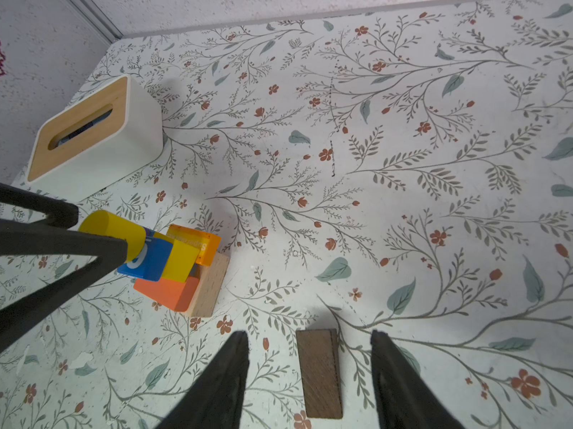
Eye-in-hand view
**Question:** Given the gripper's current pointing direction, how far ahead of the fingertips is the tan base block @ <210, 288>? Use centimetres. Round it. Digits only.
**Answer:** 12

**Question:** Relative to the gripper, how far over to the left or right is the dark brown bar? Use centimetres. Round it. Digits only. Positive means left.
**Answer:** -1

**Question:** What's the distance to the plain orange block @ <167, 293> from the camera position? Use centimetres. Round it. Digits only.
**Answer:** 22

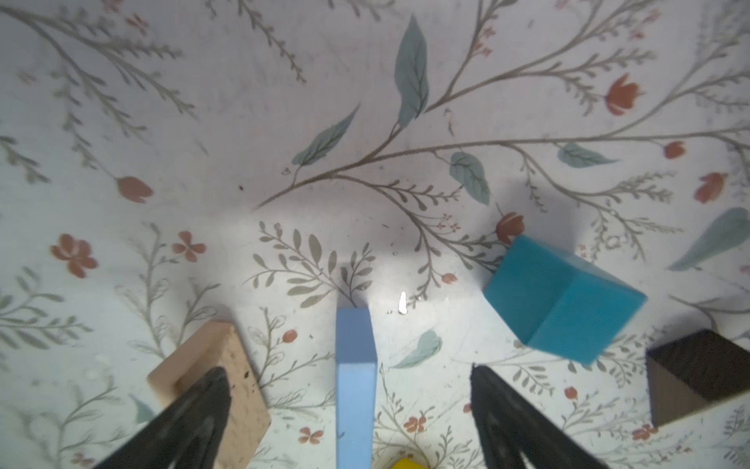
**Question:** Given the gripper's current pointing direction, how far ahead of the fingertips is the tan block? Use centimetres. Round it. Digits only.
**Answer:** 1

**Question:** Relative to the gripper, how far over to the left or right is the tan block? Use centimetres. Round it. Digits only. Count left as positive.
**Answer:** 5

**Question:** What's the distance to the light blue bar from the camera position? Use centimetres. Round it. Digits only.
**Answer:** 9

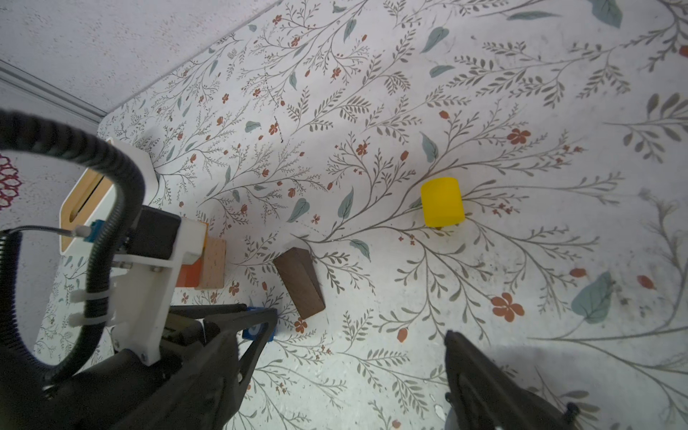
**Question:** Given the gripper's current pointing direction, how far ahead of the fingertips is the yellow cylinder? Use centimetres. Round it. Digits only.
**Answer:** 10

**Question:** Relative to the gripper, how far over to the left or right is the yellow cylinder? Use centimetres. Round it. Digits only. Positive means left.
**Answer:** -8

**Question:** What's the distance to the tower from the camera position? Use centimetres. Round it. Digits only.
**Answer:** 29

